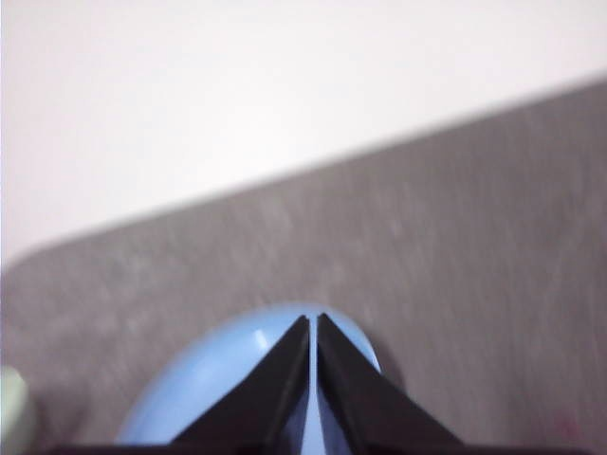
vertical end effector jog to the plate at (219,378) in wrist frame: Down: 0.185 m
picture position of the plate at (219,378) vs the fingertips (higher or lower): Lower
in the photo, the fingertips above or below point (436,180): Below
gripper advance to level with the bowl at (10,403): 0.178 m
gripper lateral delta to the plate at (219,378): Left: 0.080 m
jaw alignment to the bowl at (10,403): Left: 0.254 m / down: 0.198 m
